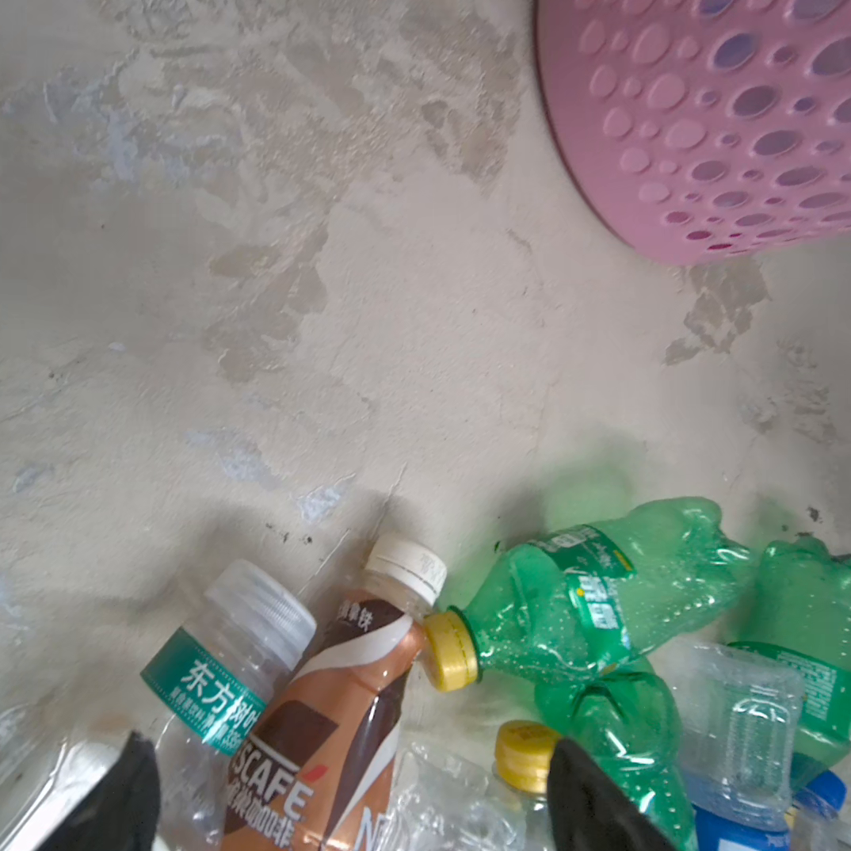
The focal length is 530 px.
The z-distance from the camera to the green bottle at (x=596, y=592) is 22.4 cm.
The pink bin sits 21.4 cm from the camera.
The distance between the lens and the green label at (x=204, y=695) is 16.8 cm.
